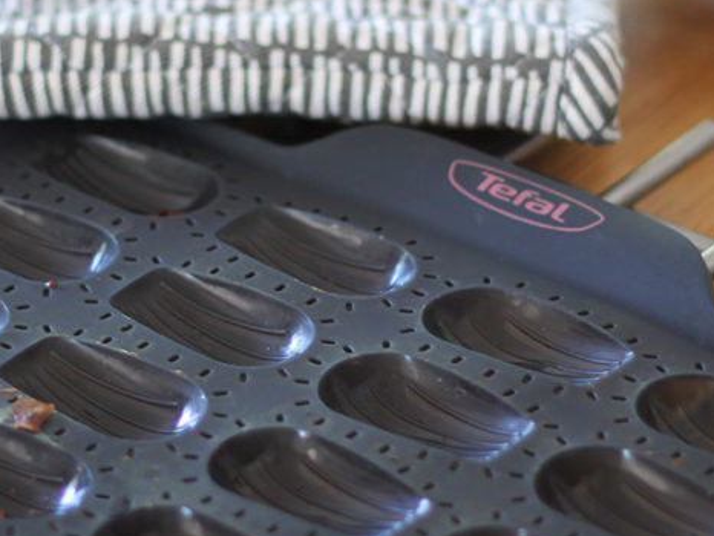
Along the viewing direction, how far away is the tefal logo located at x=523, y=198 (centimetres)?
51.4 cm

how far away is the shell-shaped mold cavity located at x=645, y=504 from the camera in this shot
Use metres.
0.449 m

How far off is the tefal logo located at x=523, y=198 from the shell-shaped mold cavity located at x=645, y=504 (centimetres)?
8.7 cm

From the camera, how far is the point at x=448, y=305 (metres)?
0.496 m

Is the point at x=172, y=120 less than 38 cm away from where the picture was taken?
nope

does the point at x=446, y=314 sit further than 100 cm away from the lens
nope

